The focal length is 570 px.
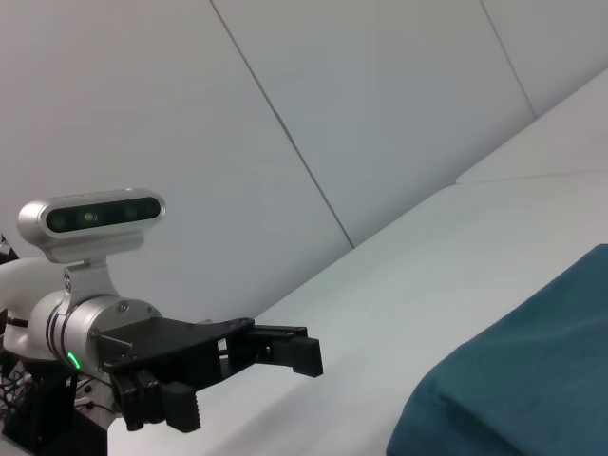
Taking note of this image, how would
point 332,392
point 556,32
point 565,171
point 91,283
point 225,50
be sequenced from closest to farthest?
point 91,283 < point 332,392 < point 565,171 < point 225,50 < point 556,32

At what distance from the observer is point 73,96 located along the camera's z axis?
75.4cm

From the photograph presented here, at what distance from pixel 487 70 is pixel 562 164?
30.1 cm

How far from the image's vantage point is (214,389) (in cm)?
65.1

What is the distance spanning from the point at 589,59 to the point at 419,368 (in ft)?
2.499

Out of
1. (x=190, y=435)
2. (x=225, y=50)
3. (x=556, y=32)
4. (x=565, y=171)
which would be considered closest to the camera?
(x=190, y=435)

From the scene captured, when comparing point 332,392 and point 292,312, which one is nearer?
point 332,392

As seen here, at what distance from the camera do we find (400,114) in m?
0.891

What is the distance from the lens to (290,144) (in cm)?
85.3

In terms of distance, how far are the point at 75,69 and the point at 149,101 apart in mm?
98

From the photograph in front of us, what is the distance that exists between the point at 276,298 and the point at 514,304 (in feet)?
1.474

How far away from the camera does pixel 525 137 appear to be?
88.5cm

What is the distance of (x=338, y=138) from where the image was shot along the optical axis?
0.869 metres

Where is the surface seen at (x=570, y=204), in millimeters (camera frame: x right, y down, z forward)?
(259, -25, 576)

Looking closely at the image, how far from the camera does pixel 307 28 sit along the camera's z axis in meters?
0.839

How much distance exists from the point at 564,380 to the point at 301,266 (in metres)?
0.587

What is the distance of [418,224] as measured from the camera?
2.575ft

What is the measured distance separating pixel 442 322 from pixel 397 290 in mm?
124

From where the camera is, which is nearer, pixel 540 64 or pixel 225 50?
pixel 225 50

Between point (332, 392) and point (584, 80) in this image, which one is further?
point (584, 80)

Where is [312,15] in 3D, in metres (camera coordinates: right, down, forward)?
(0.004, -0.310, 0.838)

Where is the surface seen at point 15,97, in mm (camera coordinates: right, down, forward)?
(-371, -167, 733)

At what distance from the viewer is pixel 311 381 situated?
0.535 meters
